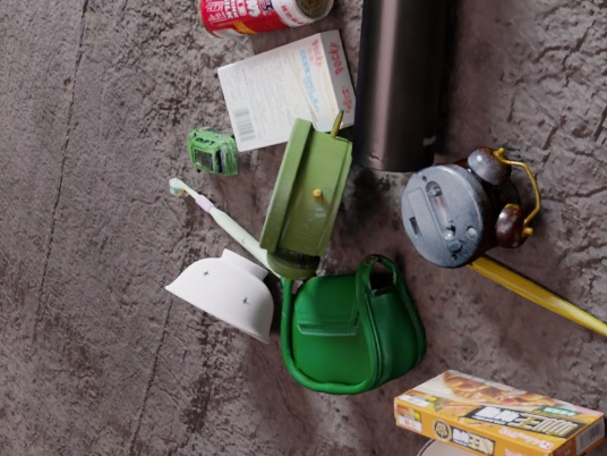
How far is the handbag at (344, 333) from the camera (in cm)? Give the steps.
Edges: (279, 328), (424, 328)
True size across the line of sight ≈ 13.1 cm
Size in pixels = 424 − 279 = 145 px
Focal length ≈ 1040 px
Distance from the camera = focal length × true size ÷ size in pixels = 1040 × 13.1 ÷ 145 = 94.0 cm
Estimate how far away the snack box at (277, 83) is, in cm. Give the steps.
Edges: (225, 105), (350, 74)
True size across the line of sight ≈ 11.8 cm
Size in pixels = √((350 − 225)² + (105 − 74)²) = 129 px
Distance from the camera = focal length × true size ÷ size in pixels = 1040 × 11.8 ÷ 129 = 95.1 cm
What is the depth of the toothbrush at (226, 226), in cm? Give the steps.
Edges: (168, 181), (269, 263)
True size across the line of sight ≈ 13.5 cm
Size in pixels = √((269 − 168)² + (263 − 181)²) = 130 px
Distance from the camera = focal length × true size ÷ size in pixels = 1040 × 13.5 ÷ 130 = 108.0 cm
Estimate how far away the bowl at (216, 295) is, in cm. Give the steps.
Edges: (165, 286), (269, 339)
True size across the line of sight ≈ 11.8 cm
Size in pixels = √((269 − 165)² + (339 − 286)²) = 117 px
Distance from the camera = focal length × true size ÷ size in pixels = 1040 × 11.8 ÷ 117 = 104.9 cm
